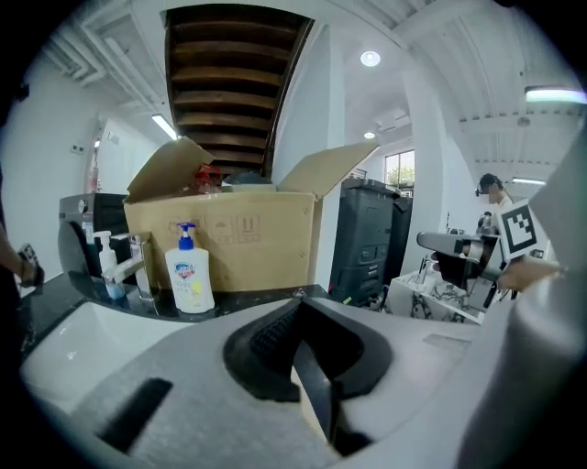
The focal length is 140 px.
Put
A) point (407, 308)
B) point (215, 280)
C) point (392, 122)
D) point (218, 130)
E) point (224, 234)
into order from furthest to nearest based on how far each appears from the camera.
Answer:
1. point (392, 122)
2. point (218, 130)
3. point (407, 308)
4. point (215, 280)
5. point (224, 234)

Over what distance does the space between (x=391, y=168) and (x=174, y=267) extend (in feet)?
24.051

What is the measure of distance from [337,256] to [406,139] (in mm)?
6367

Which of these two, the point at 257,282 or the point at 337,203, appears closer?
the point at 257,282

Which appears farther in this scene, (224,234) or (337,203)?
(337,203)

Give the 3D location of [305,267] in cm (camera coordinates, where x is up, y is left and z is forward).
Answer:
(-9.9, -2.5, 39.6)

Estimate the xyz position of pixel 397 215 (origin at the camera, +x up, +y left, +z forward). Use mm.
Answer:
(164, -943, 1132)

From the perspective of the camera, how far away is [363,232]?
84.3 cm

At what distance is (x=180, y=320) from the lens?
215mm

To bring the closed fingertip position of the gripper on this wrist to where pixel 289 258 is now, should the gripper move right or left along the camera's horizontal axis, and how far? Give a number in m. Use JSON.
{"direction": "left", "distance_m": 0.029}

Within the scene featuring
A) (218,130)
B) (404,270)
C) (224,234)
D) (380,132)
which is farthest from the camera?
(380,132)

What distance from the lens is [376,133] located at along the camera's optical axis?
13.164ft

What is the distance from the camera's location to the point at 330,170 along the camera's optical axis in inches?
16.14

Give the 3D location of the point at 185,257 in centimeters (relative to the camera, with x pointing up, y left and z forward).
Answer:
(-4.8, 21.7, 22.5)

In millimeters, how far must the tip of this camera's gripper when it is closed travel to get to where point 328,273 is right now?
649

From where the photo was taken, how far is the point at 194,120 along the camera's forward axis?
113.3 centimetres

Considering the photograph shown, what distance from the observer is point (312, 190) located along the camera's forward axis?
0.404 meters

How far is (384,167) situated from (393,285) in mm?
6937

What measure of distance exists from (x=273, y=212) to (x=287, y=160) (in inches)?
45.63

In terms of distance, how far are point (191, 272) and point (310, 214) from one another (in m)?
0.295

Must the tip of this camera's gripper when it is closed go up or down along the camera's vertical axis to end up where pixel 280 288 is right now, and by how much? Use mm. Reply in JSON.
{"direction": "down", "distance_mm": 112}

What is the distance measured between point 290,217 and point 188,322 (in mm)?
331

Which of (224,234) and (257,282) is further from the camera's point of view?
(257,282)

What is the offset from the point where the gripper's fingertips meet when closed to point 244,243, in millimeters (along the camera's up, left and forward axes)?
(29, 134, 207)

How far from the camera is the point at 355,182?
78.8 cm

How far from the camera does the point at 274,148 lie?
1815 mm

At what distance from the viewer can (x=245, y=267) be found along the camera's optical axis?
0.340 meters
